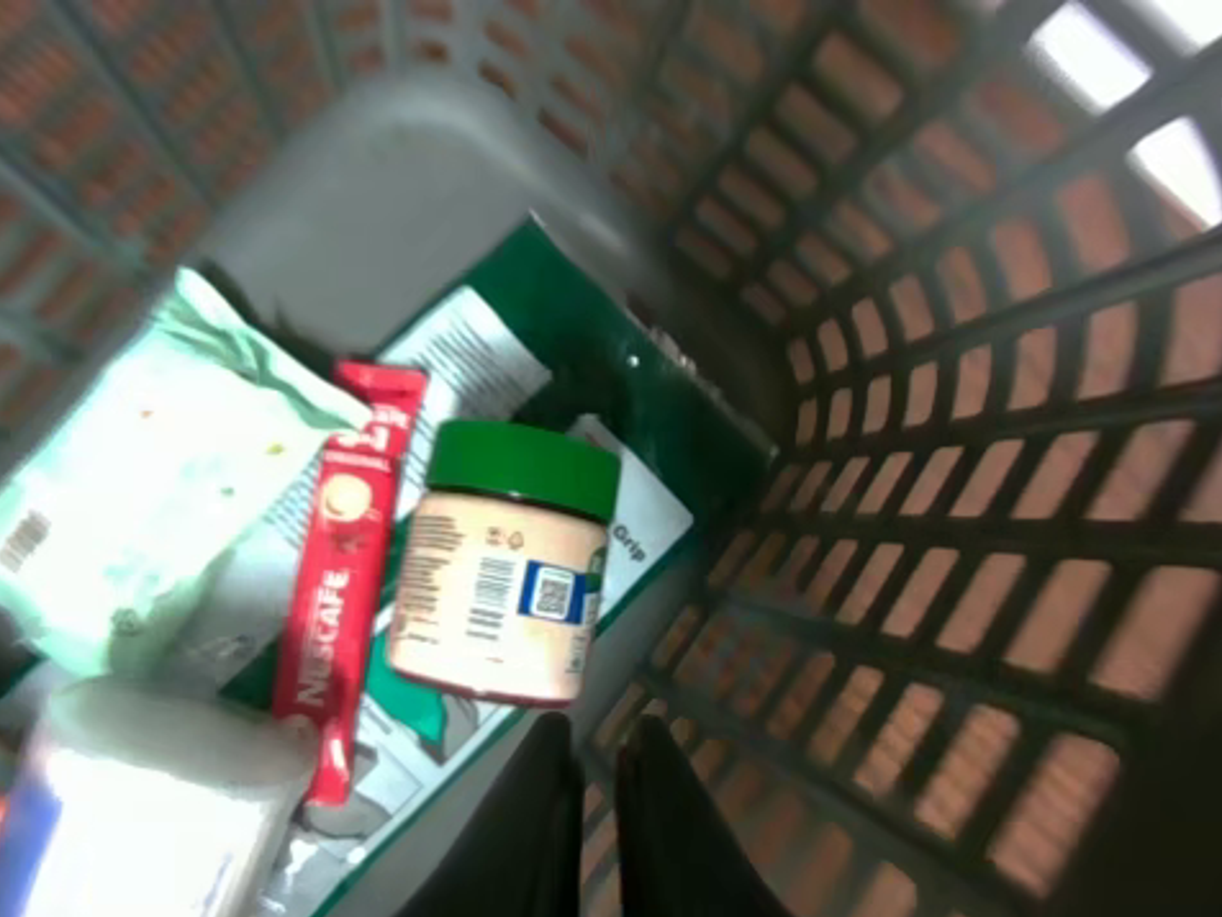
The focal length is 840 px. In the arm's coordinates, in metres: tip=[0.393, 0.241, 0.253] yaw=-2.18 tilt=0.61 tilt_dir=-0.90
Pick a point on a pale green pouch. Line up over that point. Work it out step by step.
Pale green pouch: at (206, 419)
Going straight down, the gripper lands at: (479, 637)
Error right in the image ~ -0.092 m
Error up in the image ~ 0.070 m
Image right, in the arm's axes = (cos(yaw), sin(yaw)) = (cos(-2.18), sin(-2.18)) = (-0.572, -0.820)
Image up, in the arm's axes = (-sin(yaw), cos(yaw)) = (0.820, -0.572)
Move = error right * image right + error up * image up = -0.092 * (-0.572, -0.820) + 0.070 * (0.820, -0.572) = (0.110, 0.035) m
New position = tip + move = (0.393, 0.241) + (0.110, 0.035) = (0.503, 0.276) m
Distance to move = sqrt(0.110**2 + 0.035**2) = 0.115 m
Lined up before moving (within 0.02 m)? 0.115 >= 0.02, so no
